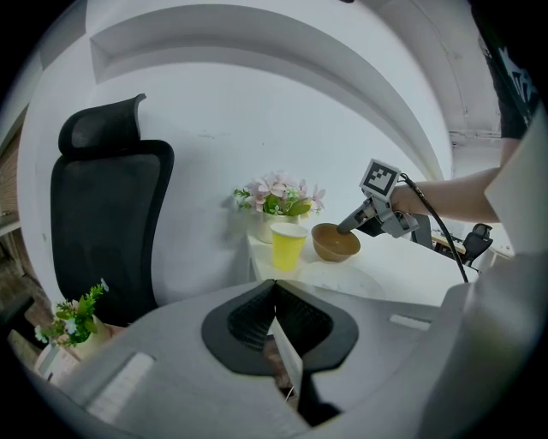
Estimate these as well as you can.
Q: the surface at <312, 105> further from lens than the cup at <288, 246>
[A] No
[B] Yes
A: [B]
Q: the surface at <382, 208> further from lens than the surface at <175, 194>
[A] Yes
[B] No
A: [B]
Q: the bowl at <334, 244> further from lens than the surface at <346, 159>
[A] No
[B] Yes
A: [A]
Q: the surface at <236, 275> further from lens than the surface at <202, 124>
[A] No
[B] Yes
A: [B]
